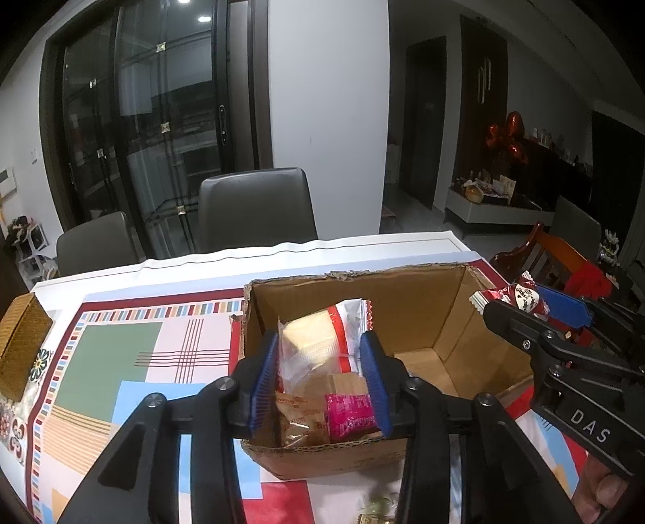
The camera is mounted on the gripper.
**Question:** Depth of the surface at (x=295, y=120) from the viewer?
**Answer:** 995 millimetres

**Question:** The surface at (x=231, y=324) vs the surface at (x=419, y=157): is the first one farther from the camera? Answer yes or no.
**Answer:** no

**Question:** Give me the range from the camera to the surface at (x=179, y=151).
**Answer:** 1061 millimetres

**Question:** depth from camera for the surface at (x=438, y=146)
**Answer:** 2193 millimetres

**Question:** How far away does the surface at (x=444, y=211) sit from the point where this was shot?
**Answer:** 2306 millimetres

